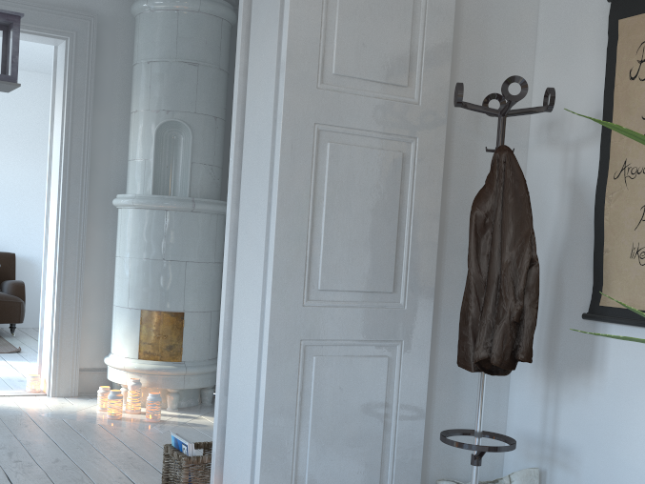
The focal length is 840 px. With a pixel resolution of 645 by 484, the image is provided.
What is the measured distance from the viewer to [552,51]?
3.33 metres

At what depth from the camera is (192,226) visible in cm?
524

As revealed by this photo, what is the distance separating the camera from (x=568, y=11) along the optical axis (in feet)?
10.7

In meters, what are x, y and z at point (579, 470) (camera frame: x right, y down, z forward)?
(0.92, 0.82, 3.06)

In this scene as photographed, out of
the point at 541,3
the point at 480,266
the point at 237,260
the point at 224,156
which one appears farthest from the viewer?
the point at 224,156

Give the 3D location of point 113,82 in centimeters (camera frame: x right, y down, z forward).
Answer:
(-139, -106, 561)

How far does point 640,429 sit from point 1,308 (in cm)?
672

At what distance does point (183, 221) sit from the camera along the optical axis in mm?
5212

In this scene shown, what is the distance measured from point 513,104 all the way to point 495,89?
22.2 inches

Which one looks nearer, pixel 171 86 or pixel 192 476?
pixel 192 476

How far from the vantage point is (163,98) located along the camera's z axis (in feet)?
17.2

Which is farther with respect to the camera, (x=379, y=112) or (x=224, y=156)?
(x=224, y=156)

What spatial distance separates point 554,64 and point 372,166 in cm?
91

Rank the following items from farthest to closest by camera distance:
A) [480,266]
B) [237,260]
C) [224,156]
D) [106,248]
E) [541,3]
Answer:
[224,156], [106,248], [541,3], [237,260], [480,266]

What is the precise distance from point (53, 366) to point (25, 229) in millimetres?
4161

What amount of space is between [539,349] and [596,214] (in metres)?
0.57

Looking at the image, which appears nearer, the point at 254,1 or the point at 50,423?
the point at 254,1

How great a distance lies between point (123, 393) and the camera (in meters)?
5.24

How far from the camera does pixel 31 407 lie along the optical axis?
5.02 meters

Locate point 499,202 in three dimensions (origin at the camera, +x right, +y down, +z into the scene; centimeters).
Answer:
(57, -13, 279)

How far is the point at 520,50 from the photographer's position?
337cm

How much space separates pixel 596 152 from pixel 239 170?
4.20 feet

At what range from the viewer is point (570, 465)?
3.10 m
